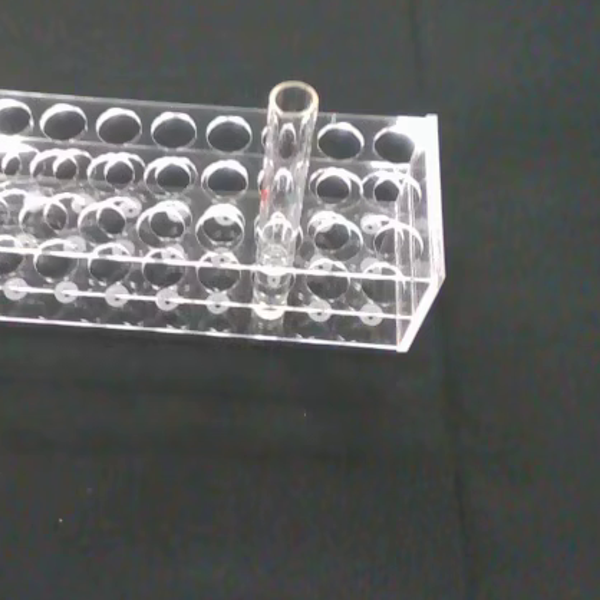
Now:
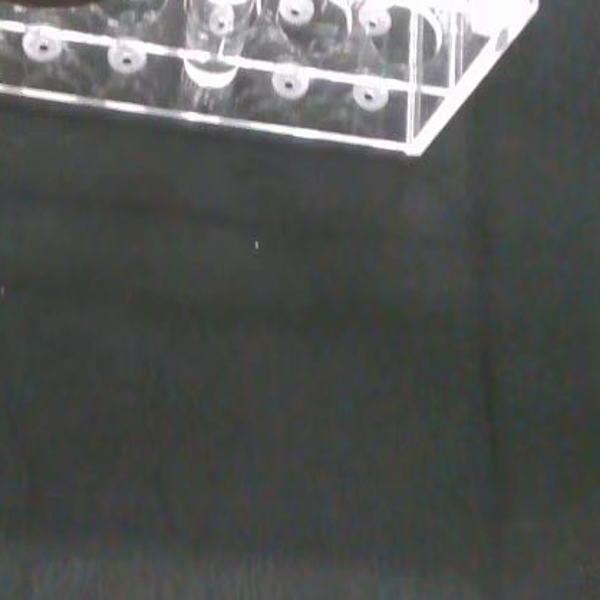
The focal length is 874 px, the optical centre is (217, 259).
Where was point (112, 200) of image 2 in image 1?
[213, 390]
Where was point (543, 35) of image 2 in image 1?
[481, 266]
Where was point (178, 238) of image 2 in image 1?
[256, 412]
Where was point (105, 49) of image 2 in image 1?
[205, 305]
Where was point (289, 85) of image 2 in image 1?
[317, 317]
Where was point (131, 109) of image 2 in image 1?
[221, 335]
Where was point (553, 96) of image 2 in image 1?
[491, 305]
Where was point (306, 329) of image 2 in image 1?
[341, 465]
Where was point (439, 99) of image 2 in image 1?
[409, 321]
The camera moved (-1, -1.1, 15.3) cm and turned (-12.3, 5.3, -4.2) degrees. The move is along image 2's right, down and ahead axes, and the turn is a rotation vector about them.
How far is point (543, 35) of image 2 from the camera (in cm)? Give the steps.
Match in image 1: (481, 266)
Lens distortion: small
With the camera's turn undone = (481, 266) rotated by (12.3, -5.3, 4.2) degrees = (405, 94)
Parallax in x = 405 − 543 = -138 px
Pixels from centre = 405 − 217 = 188 px
Depth = (focal length × move right − pixels from centre × move ahead) / parallax = (874 × (-1) − 188 × 15.3) / (-138) = (-874 − 2876.4) / (-138) = -3750.4 / (-138) = 27.2 cm
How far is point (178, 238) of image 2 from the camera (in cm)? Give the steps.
Match in image 1: (256, 412)
Lens distortion: small
With the camera's turn undone = (256, 412) rotated by (12.3, -5.3, 4.2) degrees = (171, 222)
Parallax in y = 222 − 238 = -16 px
Pixels from centre = 222 − 259 = -37 px
Depth = (focal length × move down − pixels from centre × move ahead) / parallax = (874 × (-1.1) − (-37) × 15.3) / (-16) = (-961.4 − (-566.1)) / (-16) = -395.3 / (-16) = 24.7 cm
